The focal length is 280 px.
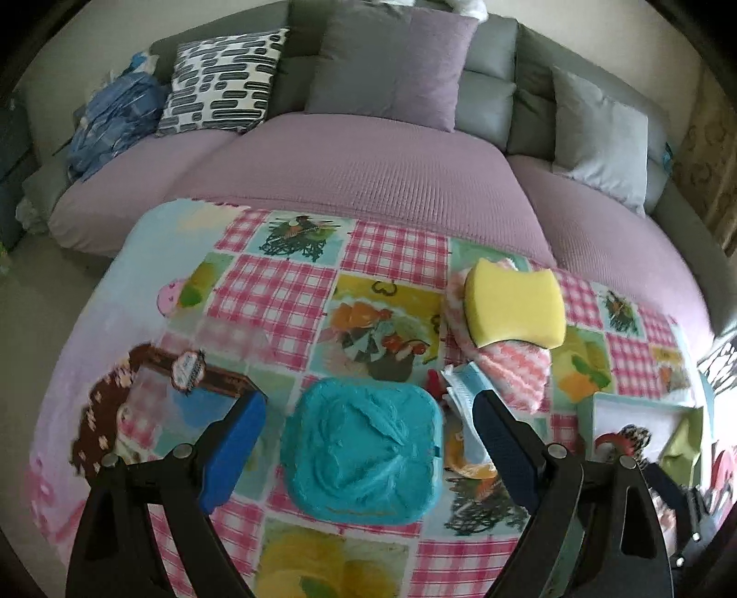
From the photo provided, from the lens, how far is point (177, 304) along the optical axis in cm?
27.0

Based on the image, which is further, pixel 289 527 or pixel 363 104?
pixel 363 104

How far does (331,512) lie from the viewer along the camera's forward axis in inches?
4.53

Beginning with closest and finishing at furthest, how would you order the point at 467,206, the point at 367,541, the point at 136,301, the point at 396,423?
1. the point at 396,423
2. the point at 367,541
3. the point at 136,301
4. the point at 467,206

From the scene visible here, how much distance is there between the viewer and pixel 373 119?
0.607 meters

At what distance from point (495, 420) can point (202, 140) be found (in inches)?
34.98

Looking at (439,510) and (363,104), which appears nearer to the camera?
(439,510)

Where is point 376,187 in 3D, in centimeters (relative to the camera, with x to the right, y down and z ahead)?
(1.5, -21.3, 43.2)

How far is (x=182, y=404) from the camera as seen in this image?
0.529 ft

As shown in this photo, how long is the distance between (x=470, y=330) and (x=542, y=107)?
876 mm

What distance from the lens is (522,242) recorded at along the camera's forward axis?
0.401 meters

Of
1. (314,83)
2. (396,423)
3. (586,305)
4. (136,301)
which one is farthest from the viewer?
(314,83)

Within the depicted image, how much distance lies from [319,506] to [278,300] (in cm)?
21.2

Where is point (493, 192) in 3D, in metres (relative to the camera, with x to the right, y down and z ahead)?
(0.240, -0.236, 0.462)

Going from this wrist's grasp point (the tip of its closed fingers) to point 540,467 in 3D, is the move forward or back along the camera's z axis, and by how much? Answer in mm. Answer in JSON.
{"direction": "back", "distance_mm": 67}

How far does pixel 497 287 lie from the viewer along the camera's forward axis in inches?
8.77

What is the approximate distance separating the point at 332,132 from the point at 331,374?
0.571m

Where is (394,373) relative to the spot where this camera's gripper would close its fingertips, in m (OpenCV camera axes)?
(0.024, 0.016, 0.120)

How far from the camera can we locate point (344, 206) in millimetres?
408

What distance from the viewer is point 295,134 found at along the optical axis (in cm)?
54.9

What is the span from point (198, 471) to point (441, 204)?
457mm

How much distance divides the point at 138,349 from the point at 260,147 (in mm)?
495

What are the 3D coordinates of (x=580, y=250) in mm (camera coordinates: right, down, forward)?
(402, -126, 413)

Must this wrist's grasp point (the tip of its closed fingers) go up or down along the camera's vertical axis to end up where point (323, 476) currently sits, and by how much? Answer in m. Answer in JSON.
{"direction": "down", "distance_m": 0.044}

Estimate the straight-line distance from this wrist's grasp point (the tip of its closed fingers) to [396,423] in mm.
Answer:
29

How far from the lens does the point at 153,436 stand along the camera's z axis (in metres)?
0.192

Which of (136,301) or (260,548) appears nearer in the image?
(260,548)
